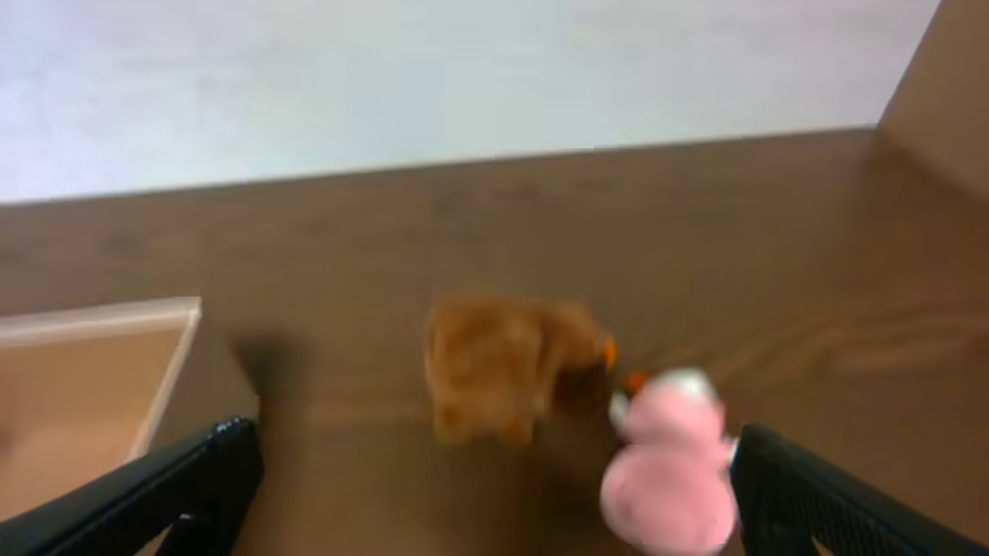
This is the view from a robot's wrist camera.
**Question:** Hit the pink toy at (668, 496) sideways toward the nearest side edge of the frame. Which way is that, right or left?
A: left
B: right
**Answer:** B: right

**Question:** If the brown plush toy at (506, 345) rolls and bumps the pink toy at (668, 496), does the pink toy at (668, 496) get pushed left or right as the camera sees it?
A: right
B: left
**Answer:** A: right

